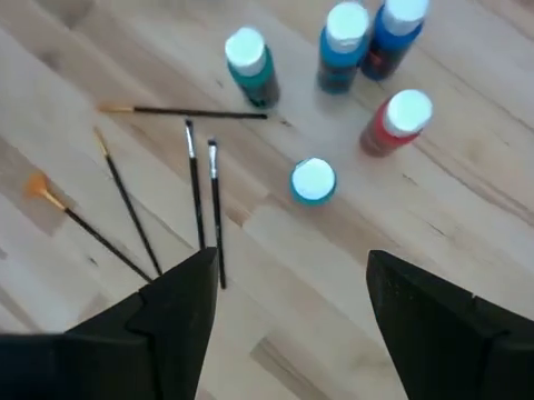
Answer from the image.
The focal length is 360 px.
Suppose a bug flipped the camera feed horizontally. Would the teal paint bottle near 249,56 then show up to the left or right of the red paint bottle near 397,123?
right

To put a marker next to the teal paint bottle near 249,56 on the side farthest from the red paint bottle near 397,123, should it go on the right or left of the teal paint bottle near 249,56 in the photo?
left

